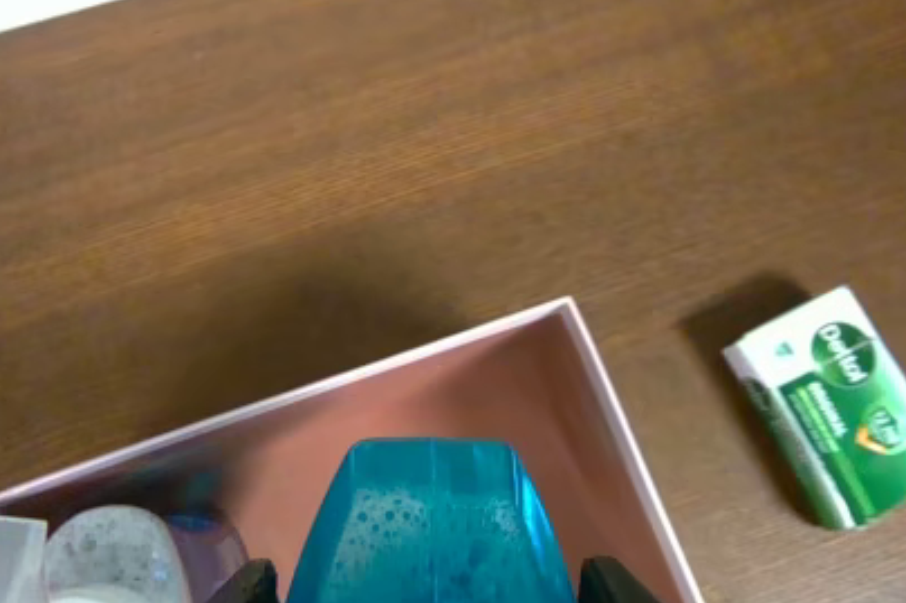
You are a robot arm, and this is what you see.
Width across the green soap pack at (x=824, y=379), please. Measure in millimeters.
roughly 58 mm
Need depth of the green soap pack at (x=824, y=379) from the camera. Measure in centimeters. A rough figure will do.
The camera is 29 cm from the green soap pack at (x=824, y=379).
